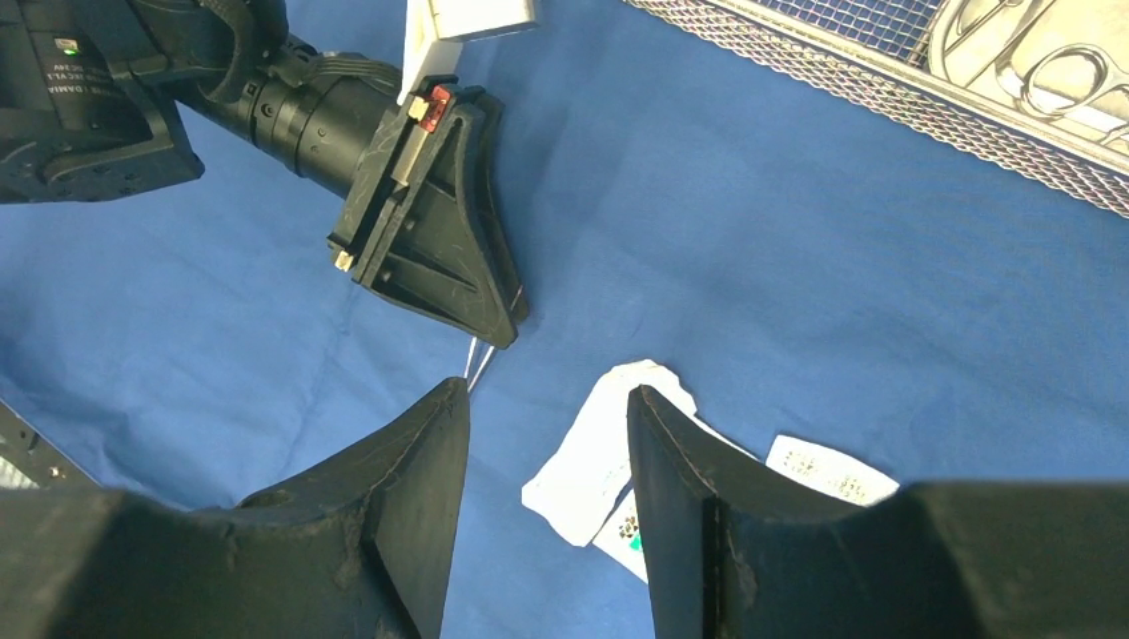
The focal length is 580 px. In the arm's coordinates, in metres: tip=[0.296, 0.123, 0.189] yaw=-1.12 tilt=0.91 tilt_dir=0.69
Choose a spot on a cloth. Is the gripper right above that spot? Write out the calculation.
Cloth: at (872, 289)
Spot straight below the gripper: (639, 360)
Offset right in the picture ≈ 0.114 m
Offset up in the picture ≈ 0.037 m
Picture right, in the arm's axes = (cos(yaw), sin(yaw)) = (cos(-1.12), sin(-1.12)) = (0.436, -0.900)
Picture up, in the arm's axes = (-sin(yaw), cos(yaw)) = (0.900, 0.436)
Move = offset right * picture right + offset up * picture up = 0.114 * (0.436, -0.900) + 0.037 * (0.900, 0.436) = (0.083, -0.086) m
Goal = tip + move = (0.296, 0.123) + (0.083, -0.086) = (0.379, 0.037) m
Length of the move = sqrt(0.083^2 + (-0.086)^2) = 0.120 m
Lined up (within 0.02 m)? 0.120 >= 0.02, so no
